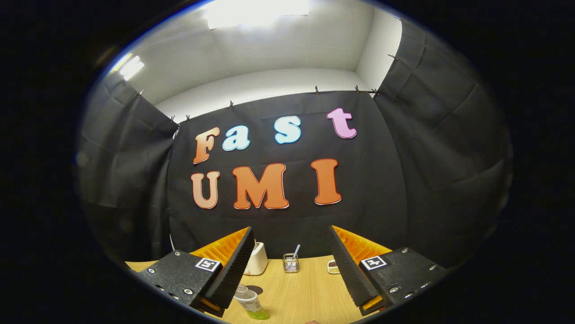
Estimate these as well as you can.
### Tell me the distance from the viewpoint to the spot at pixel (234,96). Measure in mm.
About 1582 mm.

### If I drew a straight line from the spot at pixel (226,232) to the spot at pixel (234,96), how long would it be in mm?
About 1748 mm.

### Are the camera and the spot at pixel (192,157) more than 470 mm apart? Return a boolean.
True

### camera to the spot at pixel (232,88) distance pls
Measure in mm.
About 1638 mm.

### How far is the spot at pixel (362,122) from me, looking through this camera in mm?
About 884 mm.

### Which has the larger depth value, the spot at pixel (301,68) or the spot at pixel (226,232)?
The spot at pixel (301,68).

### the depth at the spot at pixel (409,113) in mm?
About 691 mm.

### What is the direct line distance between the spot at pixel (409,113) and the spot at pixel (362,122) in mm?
About 375 mm.

